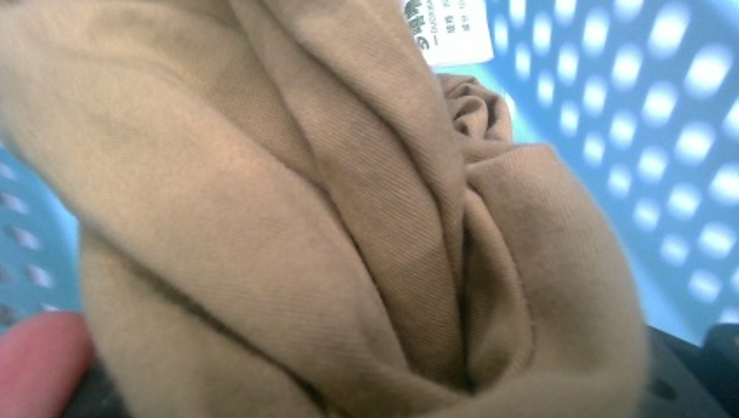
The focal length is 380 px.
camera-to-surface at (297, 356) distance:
5.7 cm
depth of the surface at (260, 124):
7.2 cm
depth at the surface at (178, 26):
7.2 cm
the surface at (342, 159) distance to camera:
6.8 cm
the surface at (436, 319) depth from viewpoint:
7.3 cm
